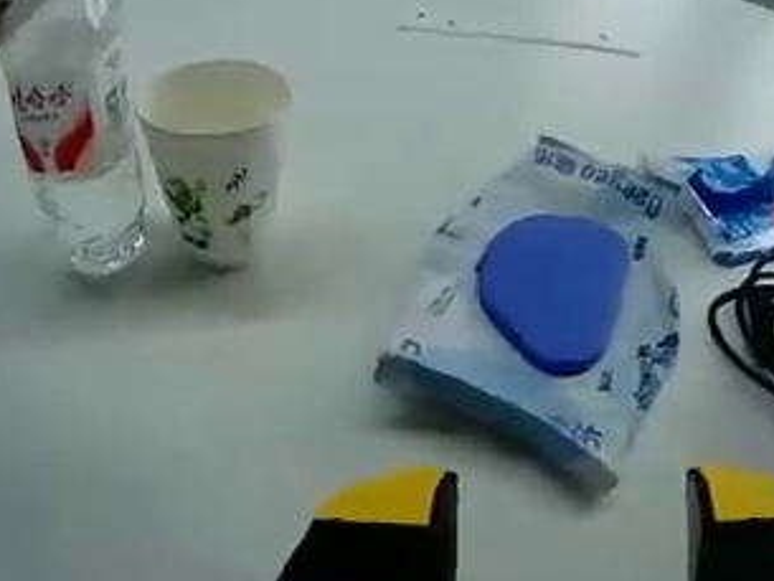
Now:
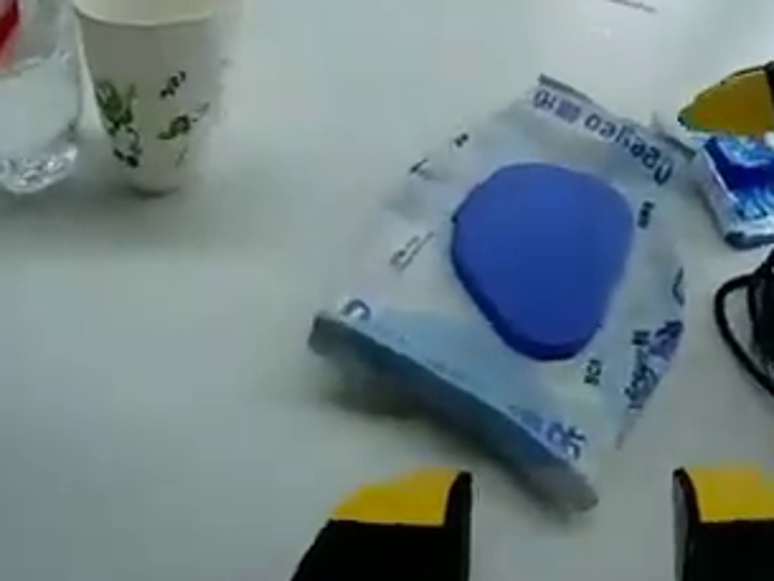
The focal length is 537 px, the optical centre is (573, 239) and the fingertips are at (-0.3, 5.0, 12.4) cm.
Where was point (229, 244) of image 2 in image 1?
[292, 306]
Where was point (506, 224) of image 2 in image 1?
[522, 269]
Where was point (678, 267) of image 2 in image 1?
[672, 288]
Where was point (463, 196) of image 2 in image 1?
[483, 249]
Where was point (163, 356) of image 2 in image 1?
[250, 400]
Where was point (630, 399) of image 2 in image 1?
[638, 401]
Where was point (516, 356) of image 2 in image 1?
[541, 374]
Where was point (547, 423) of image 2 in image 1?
[571, 424]
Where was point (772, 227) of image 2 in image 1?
[758, 243]
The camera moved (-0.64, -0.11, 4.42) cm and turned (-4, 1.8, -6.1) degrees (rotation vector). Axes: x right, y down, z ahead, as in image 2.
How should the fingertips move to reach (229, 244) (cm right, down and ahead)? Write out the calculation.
Same point in image 1: (292, 306)
Lens distortion: too large to triangulate
Depth ≈ 16.9 cm
Right of the camera ≈ -12.7 cm
Down from the camera ≈ 0.2 cm
Offset = (right, down, depth) − fingertips = (-12.7, 0.2, 16.9) − (-0.3, 5.0, 12.4) = (-12.4, -4.8, 4.5) cm
Between the fingers? no
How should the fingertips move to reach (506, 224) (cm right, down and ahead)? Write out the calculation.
Same point in image 1: (522, 269)
Lens distortion: small
With the camera's turn undone = (522, 269) rotated by (4, -1.8, 6.1) degrees = (504, 225)
Shift in x = 504 − 506 = -2 px, too small to triangulate
Depth ≈ 22.0 cm
Right of the camera = (x − centre x) × depth ÷ focal length = (506 − 573) × 22.0 ÷ 537 = -2.7 cm
Down from the camera = (y − centre y) × depth ÷ focal length = (224 − 239) × 22.0 ÷ 537 = -0.6 cm
Offset = (right, down, depth) − fingertips = (-2.7, -0.6, 22.0) − (-0.3, 5.0, 12.4) = (-2.4, -5.6, 9.6) cm
Between the fingers? no
